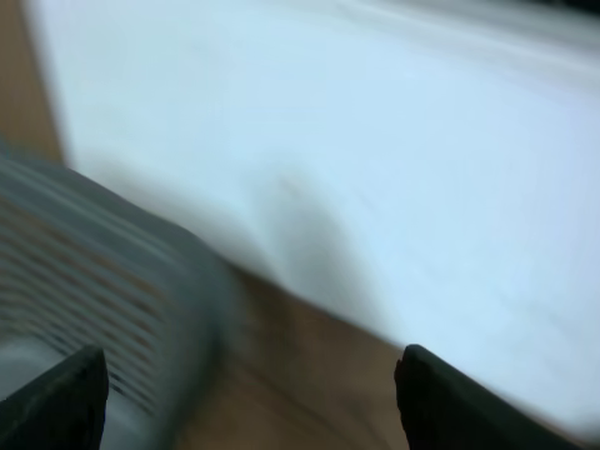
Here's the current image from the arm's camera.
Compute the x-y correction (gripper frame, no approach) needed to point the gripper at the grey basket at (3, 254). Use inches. left by 8.1 inches and down by 3.8 inches
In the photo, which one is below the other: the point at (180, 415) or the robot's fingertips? the point at (180, 415)
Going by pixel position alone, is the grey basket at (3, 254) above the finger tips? yes
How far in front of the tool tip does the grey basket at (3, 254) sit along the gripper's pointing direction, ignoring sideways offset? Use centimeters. about 22.1 centimeters
